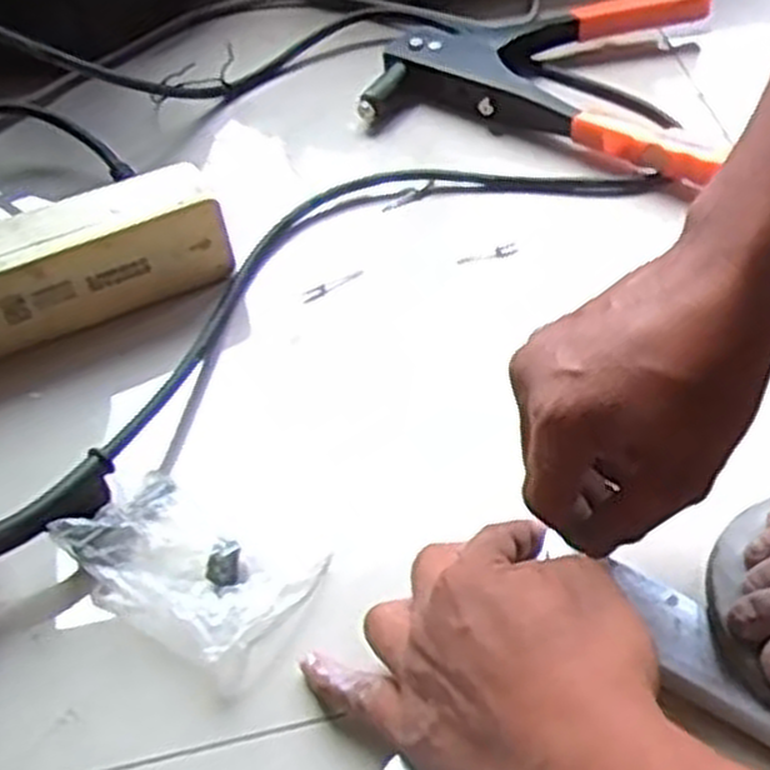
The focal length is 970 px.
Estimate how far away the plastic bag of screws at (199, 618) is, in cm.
41.4
